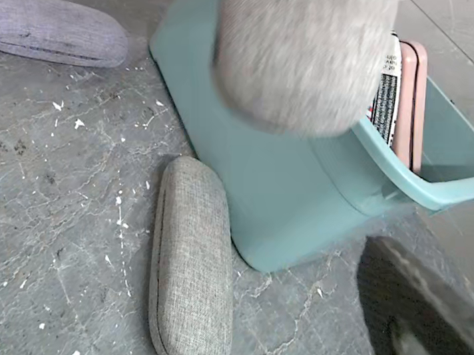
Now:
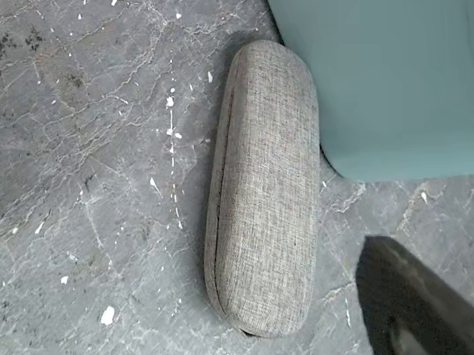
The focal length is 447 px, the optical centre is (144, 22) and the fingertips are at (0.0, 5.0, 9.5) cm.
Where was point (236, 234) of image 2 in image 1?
[172, 285]
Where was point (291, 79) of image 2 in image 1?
[206, 182]
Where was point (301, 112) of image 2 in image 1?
[215, 205]
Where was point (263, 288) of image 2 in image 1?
[193, 325]
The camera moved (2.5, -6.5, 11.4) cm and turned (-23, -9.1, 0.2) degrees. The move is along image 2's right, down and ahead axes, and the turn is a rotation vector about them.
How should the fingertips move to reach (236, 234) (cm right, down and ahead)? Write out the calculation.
In image 1: (172, 285)
Lens distortion: small
With the camera's turn undone = (172, 285) rotated by (23, 9.1, -0.2) degrees = (237, 83)
Disparity in y = 83 - 234 = -151 px
Pixels from centre = 83 - 22 = 61 px
Depth = (focal length * move down - pixels from centre * move ahead) / disparity = (447 * (-6.5) - 61 * 11.4) / (-151) = (-2905.5 - 695.4) / (-151) = -3600.9 / (-151) = 23.8 cm
Right of the camera: about 4.9 cm
Down from the camera: about 10.6 cm
From the fingertips = (right, down, depth) - fingertips = (4.9, 10.6, 23.8) - (0.0, 5.0, 9.5) = (4.9, 5.6, 14.3) cm
Between the fingers? no
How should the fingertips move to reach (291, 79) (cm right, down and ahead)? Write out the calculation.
In image 1: (206, 182)
Lens distortion: small, but non-square pixels can throw off triangulation
Depth: about 28.9 cm
Right of the camera: about 9.5 cm
Down from the camera: about 3.5 cm
From the fingertips = (right, down, depth) - fingertips = (9.5, 3.5, 28.9) - (0.0, 5.0, 9.5) = (9.5, -1.5, 19.4) cm
Between the fingers? no
